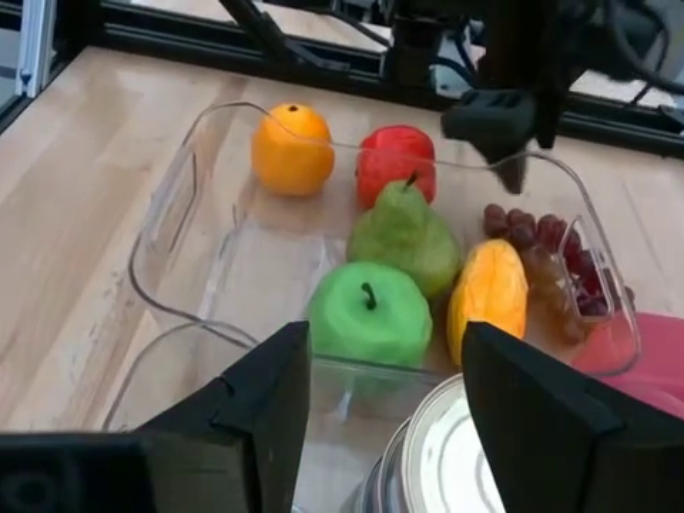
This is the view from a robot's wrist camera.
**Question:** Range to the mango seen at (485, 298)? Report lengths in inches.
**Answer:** 11.7

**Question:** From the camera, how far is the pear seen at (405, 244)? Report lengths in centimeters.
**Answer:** 29.6

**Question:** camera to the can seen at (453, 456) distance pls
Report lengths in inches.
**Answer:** 6.5

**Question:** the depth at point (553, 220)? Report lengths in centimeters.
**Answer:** 36.9

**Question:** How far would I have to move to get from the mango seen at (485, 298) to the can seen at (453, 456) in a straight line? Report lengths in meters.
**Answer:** 0.149

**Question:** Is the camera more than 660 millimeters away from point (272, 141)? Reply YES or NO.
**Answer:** NO

